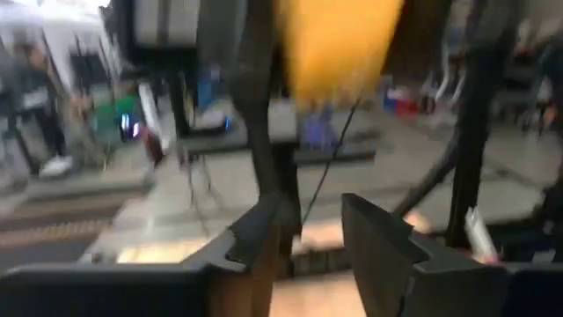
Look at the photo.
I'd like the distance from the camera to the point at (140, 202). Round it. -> The camera is 2.8 m from the point at (140, 202).
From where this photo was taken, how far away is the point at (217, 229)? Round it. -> The point at (217, 229) sits about 2.2 m away.
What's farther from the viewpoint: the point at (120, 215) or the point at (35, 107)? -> The farther one is the point at (35, 107).
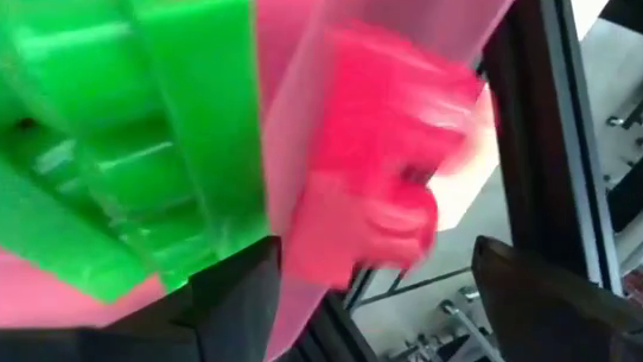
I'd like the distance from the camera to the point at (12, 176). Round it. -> The camera is 0.1 m from the point at (12, 176).
